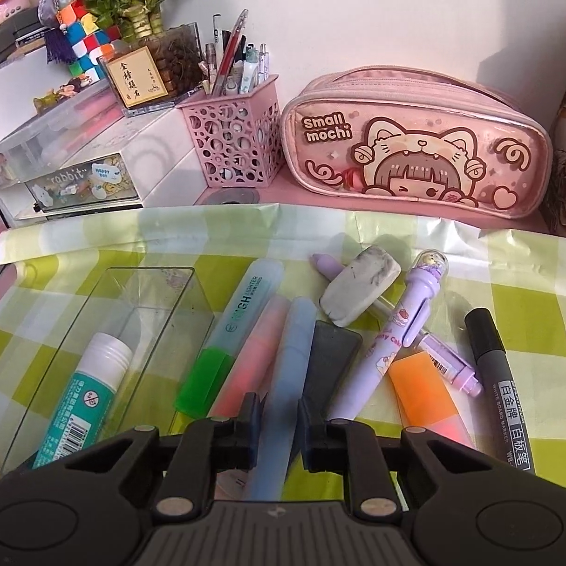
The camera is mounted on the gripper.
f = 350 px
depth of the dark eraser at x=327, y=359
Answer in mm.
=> 188 millimetres
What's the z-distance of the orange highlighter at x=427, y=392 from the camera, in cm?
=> 15.4 centimetres
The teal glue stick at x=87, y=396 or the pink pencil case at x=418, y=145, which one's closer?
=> the teal glue stick
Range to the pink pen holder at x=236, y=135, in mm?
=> 275 millimetres
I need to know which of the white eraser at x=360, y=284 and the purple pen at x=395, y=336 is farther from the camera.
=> the white eraser
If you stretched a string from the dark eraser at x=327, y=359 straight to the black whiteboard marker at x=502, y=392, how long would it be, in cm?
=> 9.6 centimetres
